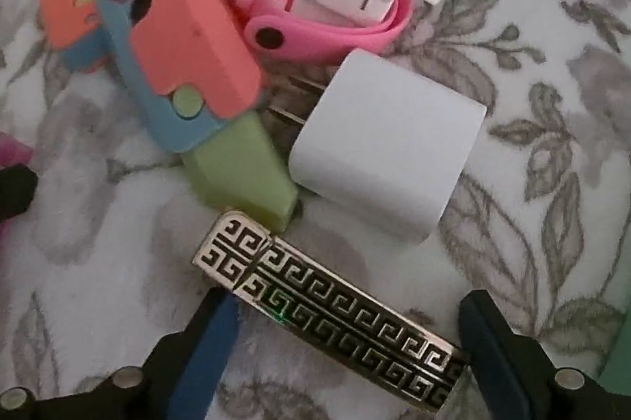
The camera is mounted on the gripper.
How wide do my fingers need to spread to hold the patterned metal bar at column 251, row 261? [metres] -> I'd put it at 0.019 meters.
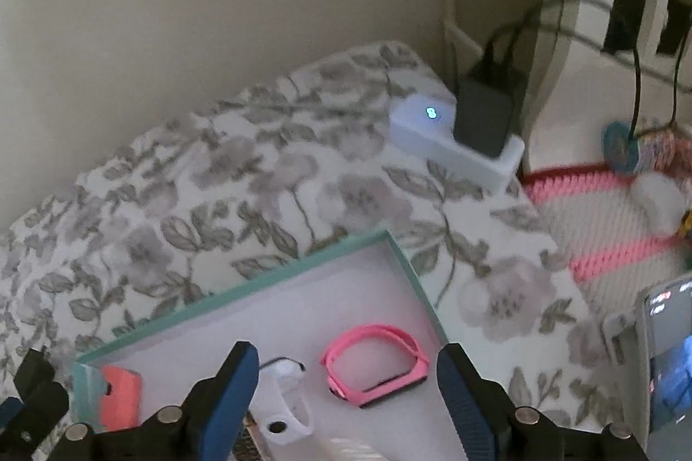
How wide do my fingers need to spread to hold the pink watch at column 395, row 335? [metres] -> I'd put it at 0.060 meters.
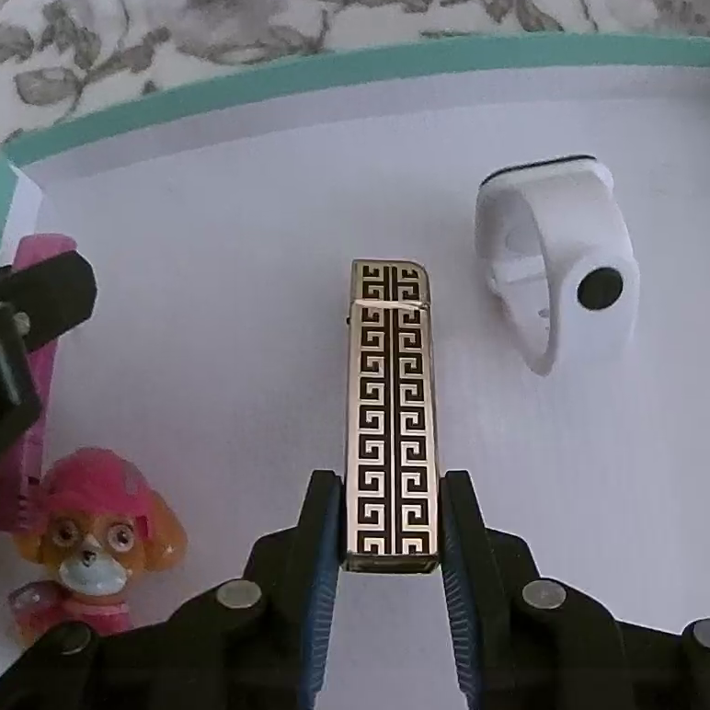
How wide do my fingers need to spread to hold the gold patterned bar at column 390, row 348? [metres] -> I'd put it at 0.019 meters.
